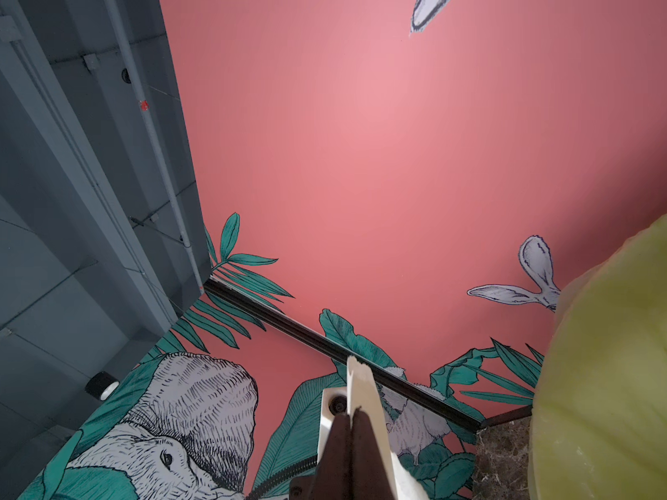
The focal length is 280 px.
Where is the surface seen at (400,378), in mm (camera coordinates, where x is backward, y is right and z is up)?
(-829, 204, -363)

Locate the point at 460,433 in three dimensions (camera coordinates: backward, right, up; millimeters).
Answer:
(-796, 379, -507)

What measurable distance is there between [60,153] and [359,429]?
7.974 ft

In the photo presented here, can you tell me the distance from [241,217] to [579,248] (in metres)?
0.66

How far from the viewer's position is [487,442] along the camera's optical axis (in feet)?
2.33

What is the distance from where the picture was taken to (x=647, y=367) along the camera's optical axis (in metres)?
0.22

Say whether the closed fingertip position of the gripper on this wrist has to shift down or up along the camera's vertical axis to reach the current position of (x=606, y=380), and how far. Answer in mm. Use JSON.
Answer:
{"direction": "down", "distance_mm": 54}

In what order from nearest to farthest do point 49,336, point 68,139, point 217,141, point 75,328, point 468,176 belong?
1. point 468,176
2. point 217,141
3. point 68,139
4. point 49,336
5. point 75,328

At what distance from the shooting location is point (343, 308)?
741 mm

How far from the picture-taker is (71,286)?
2.50m

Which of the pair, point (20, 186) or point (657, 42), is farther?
point (20, 186)

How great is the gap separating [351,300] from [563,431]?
1.676 feet

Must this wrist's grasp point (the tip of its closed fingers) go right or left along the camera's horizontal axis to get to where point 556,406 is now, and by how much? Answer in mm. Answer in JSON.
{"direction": "right", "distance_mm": 185}

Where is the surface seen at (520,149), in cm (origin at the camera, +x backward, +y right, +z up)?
(-34.4, 23.8, 11.8)

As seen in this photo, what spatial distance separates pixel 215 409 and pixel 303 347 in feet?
0.90

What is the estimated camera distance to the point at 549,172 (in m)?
0.34

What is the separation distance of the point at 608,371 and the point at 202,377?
843 millimetres

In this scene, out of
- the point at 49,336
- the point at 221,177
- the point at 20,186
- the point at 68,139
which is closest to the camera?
the point at 221,177

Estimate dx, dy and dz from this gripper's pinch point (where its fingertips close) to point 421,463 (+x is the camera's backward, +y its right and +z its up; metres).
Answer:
(-0.648, 0.236, -0.495)

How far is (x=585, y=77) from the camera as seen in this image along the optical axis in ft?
0.91

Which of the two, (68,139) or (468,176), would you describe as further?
(68,139)

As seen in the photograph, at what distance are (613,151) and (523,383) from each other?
0.50m

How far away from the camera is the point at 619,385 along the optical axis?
0.23 m

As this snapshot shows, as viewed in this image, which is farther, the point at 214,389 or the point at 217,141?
the point at 214,389

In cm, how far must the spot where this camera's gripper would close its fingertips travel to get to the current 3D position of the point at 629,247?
25.9

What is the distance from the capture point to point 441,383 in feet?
2.48

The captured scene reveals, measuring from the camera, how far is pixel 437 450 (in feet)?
2.51
